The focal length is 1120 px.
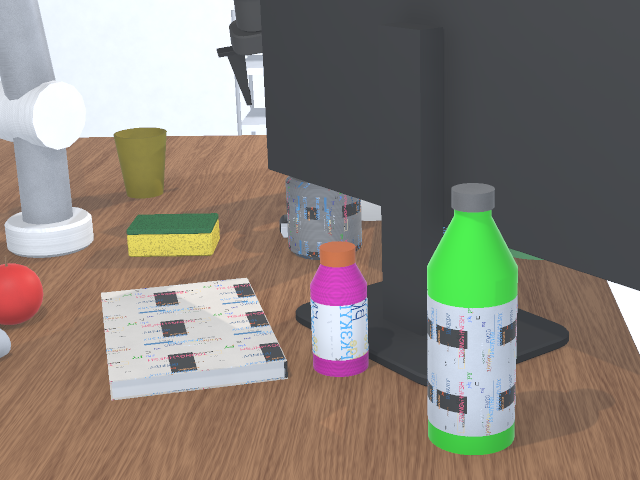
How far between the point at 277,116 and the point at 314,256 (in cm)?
16.5

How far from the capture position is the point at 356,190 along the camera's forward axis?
3.533 ft

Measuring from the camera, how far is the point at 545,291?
44.12 inches

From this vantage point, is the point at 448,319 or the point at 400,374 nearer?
the point at 448,319

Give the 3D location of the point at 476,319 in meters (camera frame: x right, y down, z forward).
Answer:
(0.108, 0.055, 0.776)

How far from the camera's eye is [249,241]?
4.300ft

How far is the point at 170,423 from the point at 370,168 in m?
0.321

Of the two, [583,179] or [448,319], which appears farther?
[583,179]

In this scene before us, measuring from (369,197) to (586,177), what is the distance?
0.274 meters

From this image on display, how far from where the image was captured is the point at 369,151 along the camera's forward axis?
3.436 feet

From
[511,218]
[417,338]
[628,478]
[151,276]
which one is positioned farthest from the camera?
[151,276]

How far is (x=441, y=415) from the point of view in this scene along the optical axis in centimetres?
81.0

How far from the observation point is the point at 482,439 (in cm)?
80.4

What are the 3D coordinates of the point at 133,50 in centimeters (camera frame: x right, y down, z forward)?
(-68.5, -69.6, 411.1)

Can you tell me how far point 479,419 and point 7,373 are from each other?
423 mm

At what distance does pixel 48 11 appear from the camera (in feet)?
13.434

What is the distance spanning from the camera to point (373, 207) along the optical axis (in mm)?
1368
